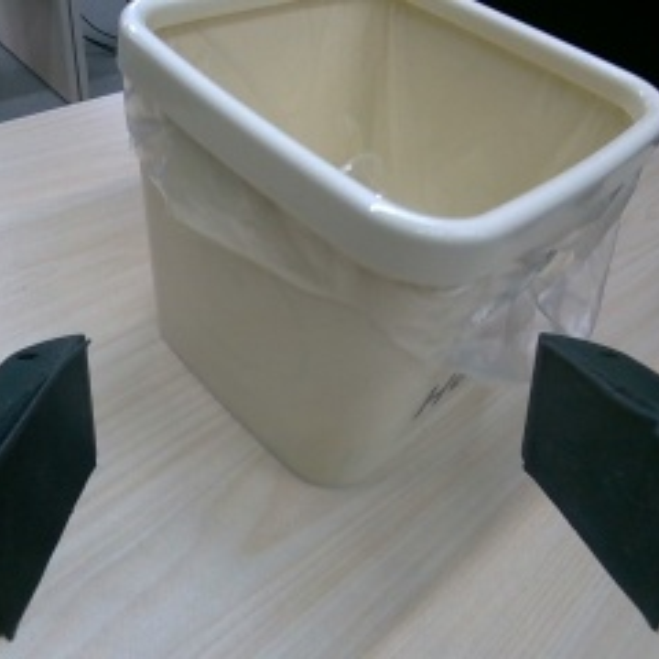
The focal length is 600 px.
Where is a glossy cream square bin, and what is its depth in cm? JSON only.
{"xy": [394, 149], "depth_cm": 31.9}
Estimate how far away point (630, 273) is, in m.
0.390
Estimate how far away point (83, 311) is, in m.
0.315
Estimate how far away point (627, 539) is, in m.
0.074
